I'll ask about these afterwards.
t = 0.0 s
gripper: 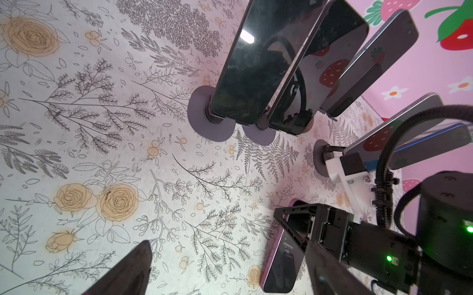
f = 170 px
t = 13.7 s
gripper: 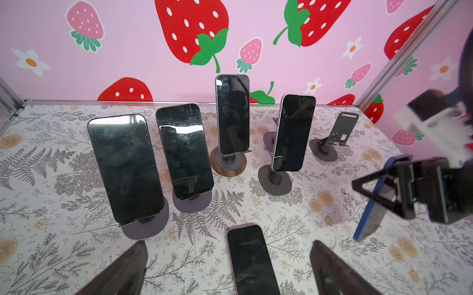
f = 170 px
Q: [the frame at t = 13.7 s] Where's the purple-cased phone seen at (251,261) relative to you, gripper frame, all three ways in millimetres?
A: 42 to the right, then 199 down, then 121 forward
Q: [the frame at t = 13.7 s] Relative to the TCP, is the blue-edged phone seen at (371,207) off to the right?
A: yes
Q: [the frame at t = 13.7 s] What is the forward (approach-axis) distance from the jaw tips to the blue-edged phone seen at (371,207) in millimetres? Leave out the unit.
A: 130
